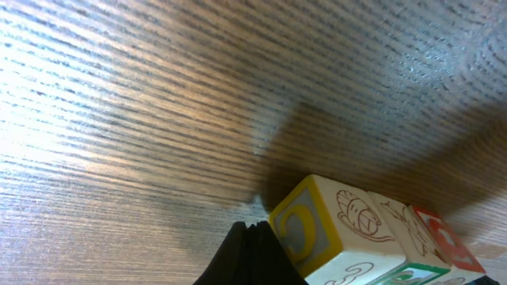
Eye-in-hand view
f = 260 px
- The distance from the gripper fingertips to the brown drawing near (358, 217) is what (centimetres)? Answer in JSON.
- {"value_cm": 3.8}
- Can you see if the yellow-marked cube near (338, 241) is left of the fingertips? Answer in JSON.
- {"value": false}
- How much distance separates the camera from the yellow-marked cube near (338, 241) (centimetres)? Answer in JSON.
- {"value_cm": 7.4}
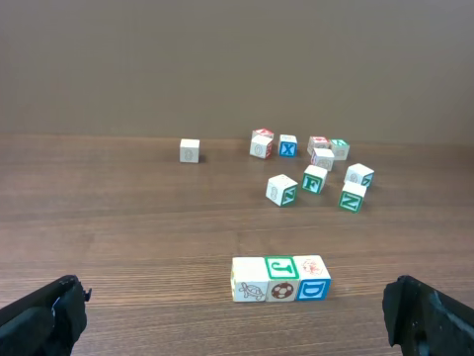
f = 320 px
- The distance from the gripper fingertips to the pale cube near (250, 275) is what (centimetres)? Answer in JSON.
- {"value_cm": 21.1}
- Can you see if the green-marked cube near (353, 194) is left of the fingertips? Answer in JSON.
- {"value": false}
- How much distance separates the camera from the green-marked cube near (353, 194) (centimetres)? Answer in JSON.
- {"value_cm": 44.8}
